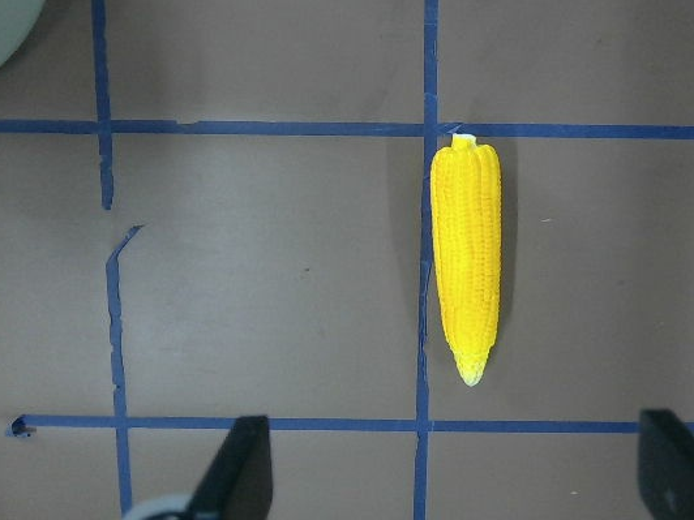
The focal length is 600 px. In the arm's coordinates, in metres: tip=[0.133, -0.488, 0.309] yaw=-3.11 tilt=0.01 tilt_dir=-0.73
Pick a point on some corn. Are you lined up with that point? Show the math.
Corn: pixel (465, 180)
Going straight down, the gripper lands at: (425, 247)
Error right in the image ≈ 0.027 m
Error up in the image ≈ 0.053 m
Image right, in the arm's axes = (cos(yaw), sin(yaw)) = (cos(-3.11), sin(-3.11)) = (-1.000, -0.032)
Image up, in the arm's axes = (-sin(yaw), cos(yaw)) = (0.032, -1.000)
Move = error right * image right + error up * image up = 0.027 * (-1.000, -0.032) + 0.053 * (0.032, -1.000) = (-0.025, -0.054) m
Goal = tip + move = (0.133, -0.488) + (-0.025, -0.054) = (0.108, -0.542) m
Length of the move = sqrt((-0.025)^2 + (-0.054)^2) = 0.060 m
Lined up (within 0.02 m)? 0.060 >= 0.02, so no
